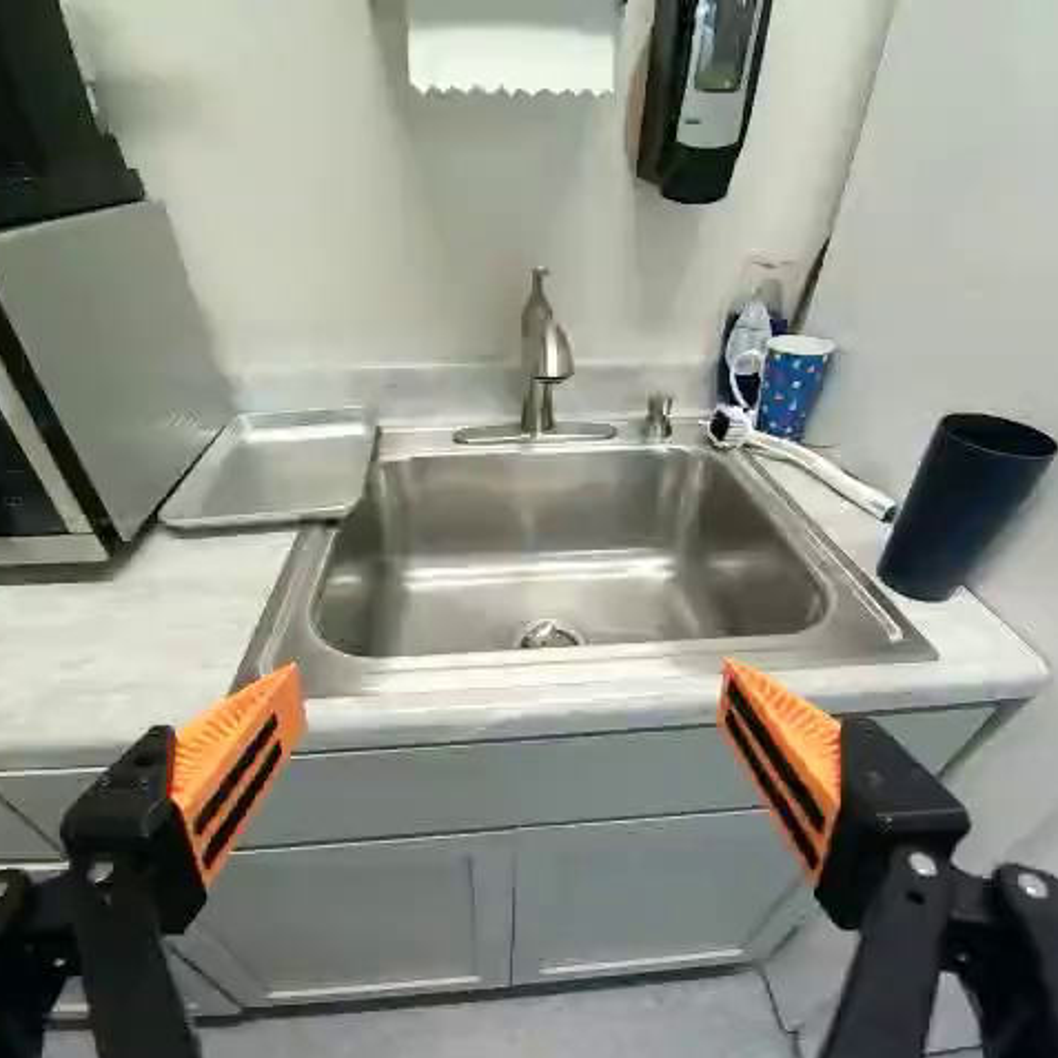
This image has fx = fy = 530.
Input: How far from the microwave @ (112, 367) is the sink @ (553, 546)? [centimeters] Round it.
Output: roughly 62 centimeters
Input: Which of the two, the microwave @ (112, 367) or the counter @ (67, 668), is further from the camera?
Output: the microwave
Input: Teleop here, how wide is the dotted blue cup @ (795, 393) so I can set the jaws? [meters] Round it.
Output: roughly 0.08 meters
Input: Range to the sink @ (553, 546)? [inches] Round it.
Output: roughly 34 inches
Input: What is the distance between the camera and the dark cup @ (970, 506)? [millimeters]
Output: roughly 457 millimeters
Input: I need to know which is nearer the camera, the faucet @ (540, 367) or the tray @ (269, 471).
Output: the faucet
